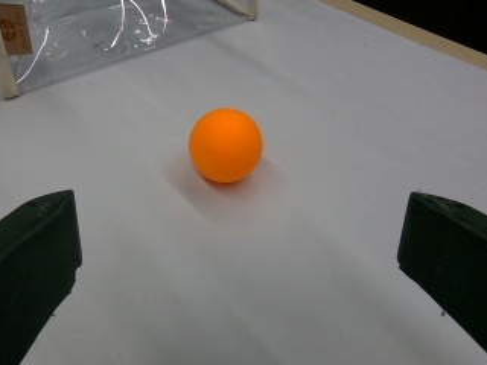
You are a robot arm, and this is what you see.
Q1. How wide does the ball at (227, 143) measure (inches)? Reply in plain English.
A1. For the ball at (227, 143), the width is 1.5 in.

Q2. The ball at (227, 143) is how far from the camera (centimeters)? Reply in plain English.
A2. From the lens, the ball at (227, 143) is about 16.4 cm away.

